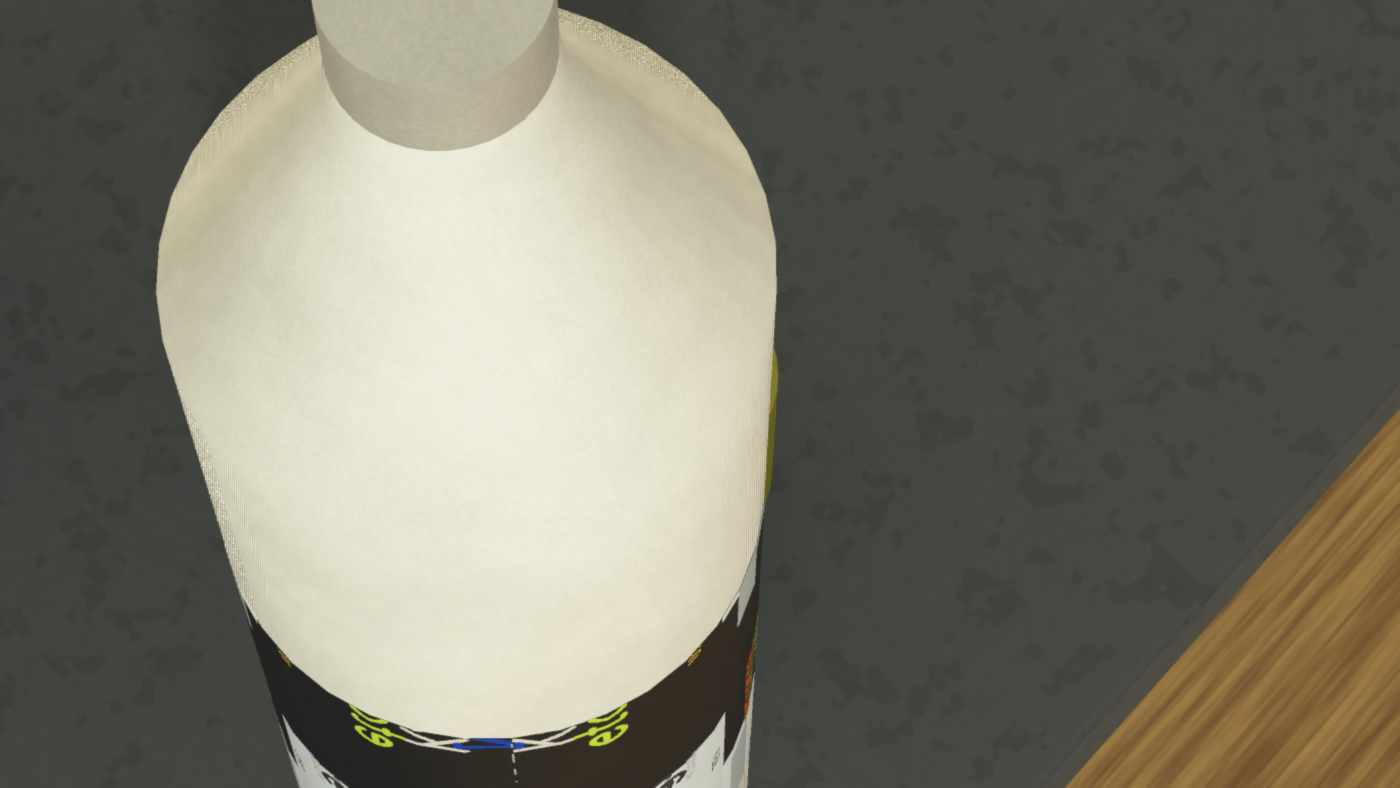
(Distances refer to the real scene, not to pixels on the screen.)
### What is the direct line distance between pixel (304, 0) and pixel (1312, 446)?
24.1 centimetres

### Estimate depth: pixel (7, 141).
78.0 centimetres

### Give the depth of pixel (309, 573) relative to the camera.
51.5 centimetres

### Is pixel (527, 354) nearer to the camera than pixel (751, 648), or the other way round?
Pixel (527, 354)

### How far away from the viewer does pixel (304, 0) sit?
79.5 centimetres

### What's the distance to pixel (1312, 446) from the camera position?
75.2 centimetres

